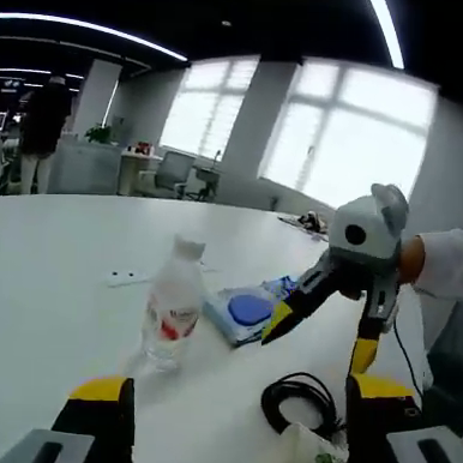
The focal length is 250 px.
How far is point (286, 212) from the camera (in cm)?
275.9
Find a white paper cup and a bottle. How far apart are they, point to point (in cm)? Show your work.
White paper cup: at (302, 462), depth: about 17.3 cm
Bottle: at (175, 300), depth: about 24.7 cm
Offset in the image plane: about 18.7 cm
Depth offset = 24.7 - 17.3 = 7.4 cm
Straight-line distance = sqrt(offset in the image plane^2 + depth offset^2) = sqrt(18.7^2 + 7.4^2) = 20.1 cm
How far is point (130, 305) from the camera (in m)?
0.39
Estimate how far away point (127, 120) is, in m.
4.69
